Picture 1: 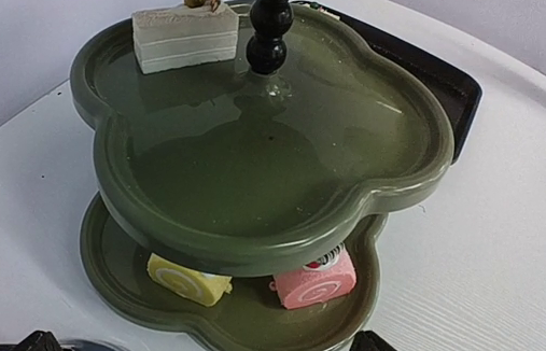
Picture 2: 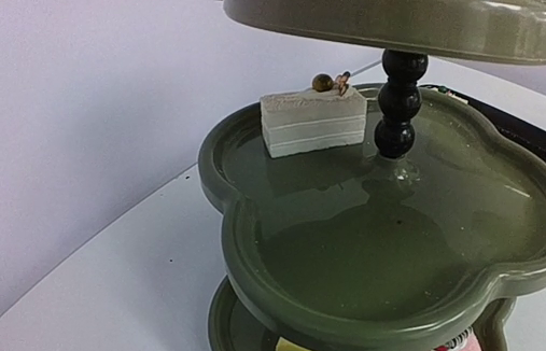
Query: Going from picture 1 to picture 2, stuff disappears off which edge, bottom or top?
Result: bottom
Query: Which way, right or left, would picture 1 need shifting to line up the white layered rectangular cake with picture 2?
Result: right
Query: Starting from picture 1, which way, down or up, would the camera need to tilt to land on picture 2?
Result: up
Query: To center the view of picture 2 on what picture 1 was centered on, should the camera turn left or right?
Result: right
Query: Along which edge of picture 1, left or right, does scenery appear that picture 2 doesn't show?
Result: right
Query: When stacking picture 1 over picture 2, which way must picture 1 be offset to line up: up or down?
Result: down
